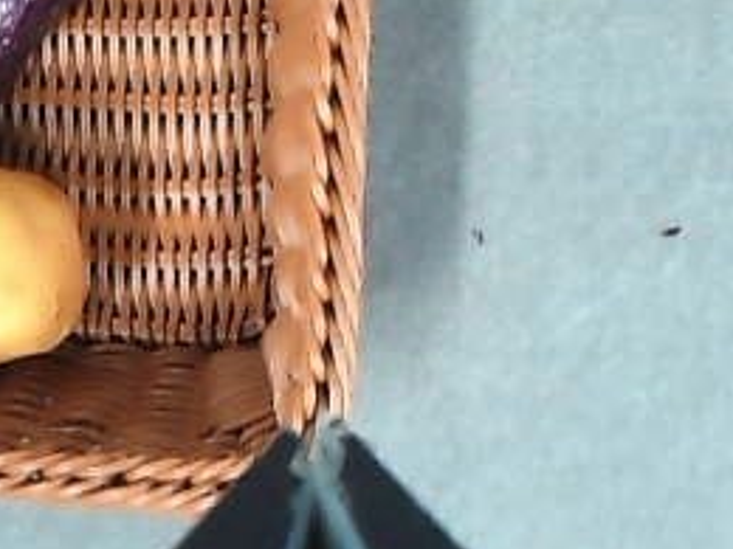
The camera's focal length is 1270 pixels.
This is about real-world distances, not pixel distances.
1. Judging from the image, how far is the spot at (x=638, y=68) from the spot at (x=596, y=460)?
4.4 inches
2. What distance is there between the spot at (x=610, y=260) and the spot at (x=60, y=237)?
6.0 inches
3. In this picture, how far from the camera is the spot at (x=638, y=68)?
14.1 inches
4. What's the depth of the spot at (x=596, y=460) in this frame?
14.4 inches
5. Estimate the true distance between the spot at (x=246, y=99) and the spot at (x=658, y=539).
6.7 inches
